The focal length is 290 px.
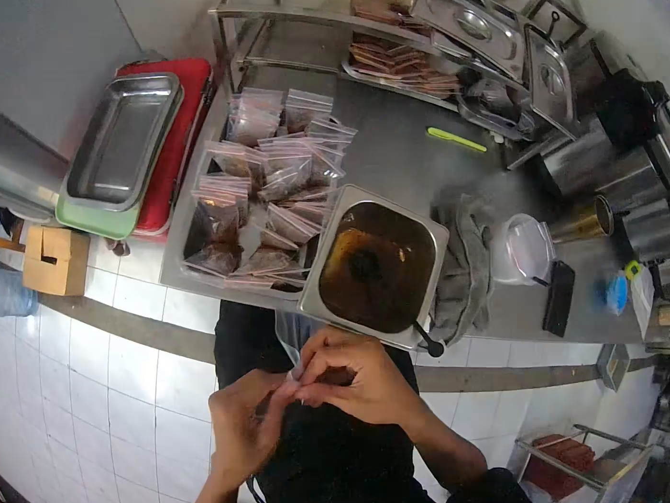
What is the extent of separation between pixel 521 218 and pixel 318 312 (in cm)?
39.0

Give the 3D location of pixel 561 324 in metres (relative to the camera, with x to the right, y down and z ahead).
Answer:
(0.509, 0.159, 0.497)

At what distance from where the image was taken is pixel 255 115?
41.2cm

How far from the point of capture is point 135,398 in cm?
105.9

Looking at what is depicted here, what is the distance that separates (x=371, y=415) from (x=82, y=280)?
1537 millimetres

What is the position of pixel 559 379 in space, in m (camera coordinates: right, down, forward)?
(1.285, 0.708, 1.183)

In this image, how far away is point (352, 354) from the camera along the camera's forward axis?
25.3 centimetres

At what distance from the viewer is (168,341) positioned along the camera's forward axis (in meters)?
1.114

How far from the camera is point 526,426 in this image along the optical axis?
3.711 ft

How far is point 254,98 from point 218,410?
0.434 m

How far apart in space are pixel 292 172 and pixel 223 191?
0.105m

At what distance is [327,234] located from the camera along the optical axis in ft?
1.165

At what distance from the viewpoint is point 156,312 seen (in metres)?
1.112

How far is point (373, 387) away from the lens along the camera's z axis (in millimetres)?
243

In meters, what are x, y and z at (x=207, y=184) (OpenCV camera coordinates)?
(-0.172, -0.092, 0.365)

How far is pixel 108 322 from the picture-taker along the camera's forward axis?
3.566 ft
